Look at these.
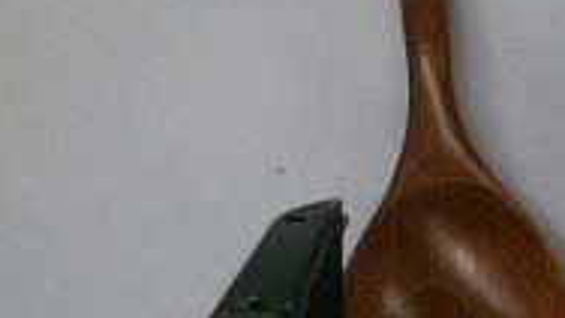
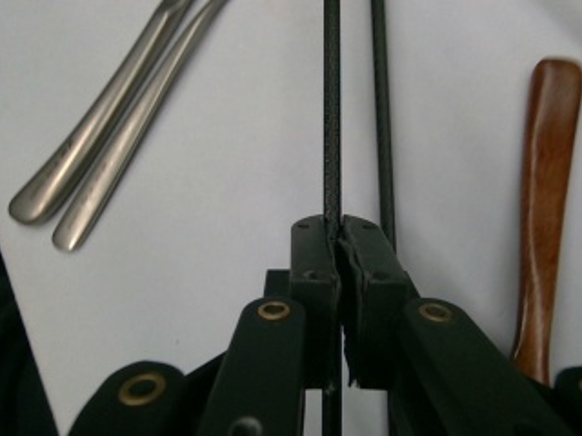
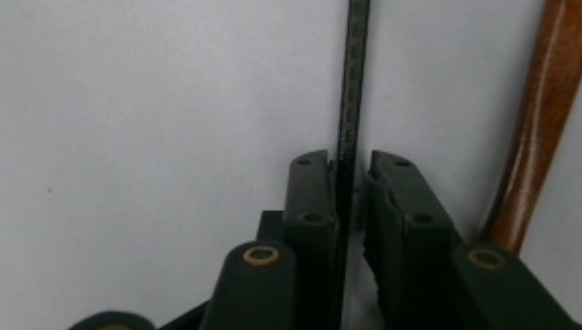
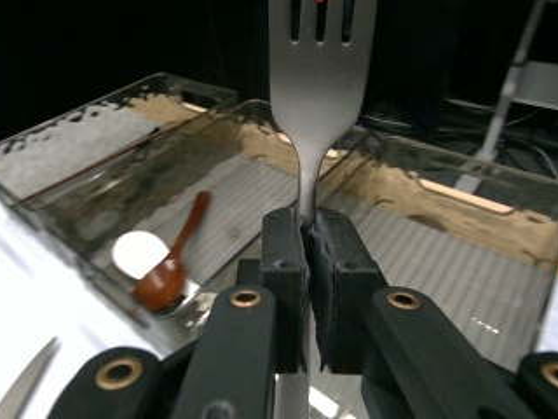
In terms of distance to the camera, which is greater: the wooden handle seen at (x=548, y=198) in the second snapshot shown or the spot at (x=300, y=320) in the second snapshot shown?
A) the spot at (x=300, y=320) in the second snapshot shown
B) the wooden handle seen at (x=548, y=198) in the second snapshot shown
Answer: B) the wooden handle seen at (x=548, y=198) in the second snapshot shown
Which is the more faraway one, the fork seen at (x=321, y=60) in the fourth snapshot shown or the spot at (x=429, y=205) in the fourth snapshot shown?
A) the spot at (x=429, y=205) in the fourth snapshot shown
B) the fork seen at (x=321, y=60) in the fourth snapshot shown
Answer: A) the spot at (x=429, y=205) in the fourth snapshot shown
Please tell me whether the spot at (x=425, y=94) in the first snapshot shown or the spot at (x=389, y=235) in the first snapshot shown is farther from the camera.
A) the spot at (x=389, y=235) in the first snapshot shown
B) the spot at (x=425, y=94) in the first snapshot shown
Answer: B) the spot at (x=425, y=94) in the first snapshot shown
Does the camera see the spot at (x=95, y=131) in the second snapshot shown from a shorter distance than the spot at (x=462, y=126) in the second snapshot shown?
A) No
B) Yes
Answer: A) No
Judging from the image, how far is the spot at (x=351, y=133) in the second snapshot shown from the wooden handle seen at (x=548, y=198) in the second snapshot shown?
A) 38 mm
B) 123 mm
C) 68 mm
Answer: C) 68 mm
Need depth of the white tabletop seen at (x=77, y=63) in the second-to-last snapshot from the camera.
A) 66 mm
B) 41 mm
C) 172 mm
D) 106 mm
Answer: D) 106 mm
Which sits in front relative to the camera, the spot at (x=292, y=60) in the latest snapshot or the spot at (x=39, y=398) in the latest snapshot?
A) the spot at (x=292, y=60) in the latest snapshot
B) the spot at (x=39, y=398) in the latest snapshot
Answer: A) the spot at (x=292, y=60) in the latest snapshot
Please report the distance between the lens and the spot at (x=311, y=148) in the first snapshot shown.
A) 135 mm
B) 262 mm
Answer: A) 135 mm
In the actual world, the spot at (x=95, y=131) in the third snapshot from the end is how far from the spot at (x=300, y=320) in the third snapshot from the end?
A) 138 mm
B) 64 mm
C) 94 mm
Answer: A) 138 mm
